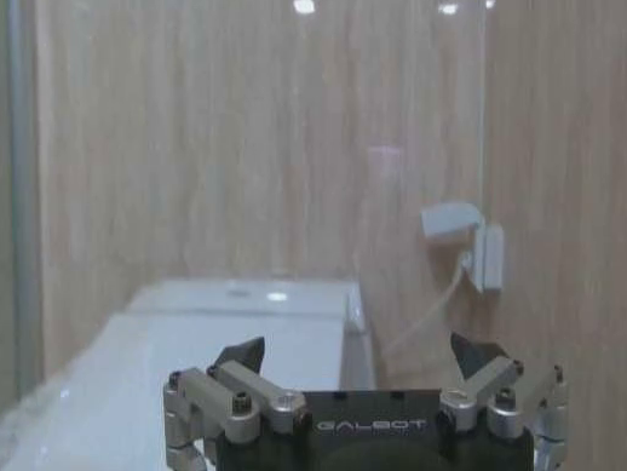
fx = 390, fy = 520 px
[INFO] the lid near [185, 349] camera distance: 569 millimeters.
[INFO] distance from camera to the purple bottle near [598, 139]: No purple bottle in view.
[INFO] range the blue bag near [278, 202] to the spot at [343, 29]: Can't see any blue bag.
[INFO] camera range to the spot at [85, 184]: 981 millimeters.
